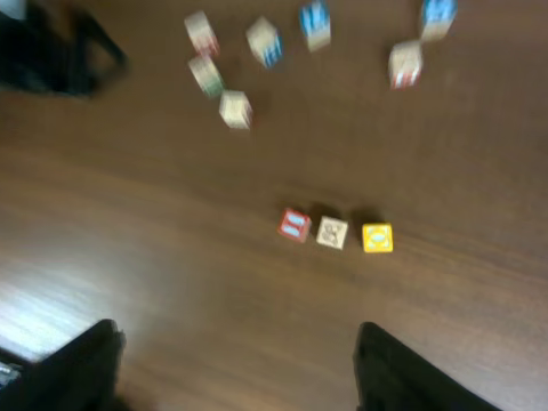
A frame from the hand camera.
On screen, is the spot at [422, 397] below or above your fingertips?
Below

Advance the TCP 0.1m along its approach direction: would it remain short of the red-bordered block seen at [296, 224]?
Yes

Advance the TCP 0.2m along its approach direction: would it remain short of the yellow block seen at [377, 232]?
Yes

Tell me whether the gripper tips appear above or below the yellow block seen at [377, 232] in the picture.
Below

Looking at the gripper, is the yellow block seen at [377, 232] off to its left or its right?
Right

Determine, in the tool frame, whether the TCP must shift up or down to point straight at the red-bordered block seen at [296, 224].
Down

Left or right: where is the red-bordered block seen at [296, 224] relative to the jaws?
Right

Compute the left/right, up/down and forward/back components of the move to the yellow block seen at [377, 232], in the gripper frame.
Right: 0.160m / down: 0.133m / forward: 0.300m

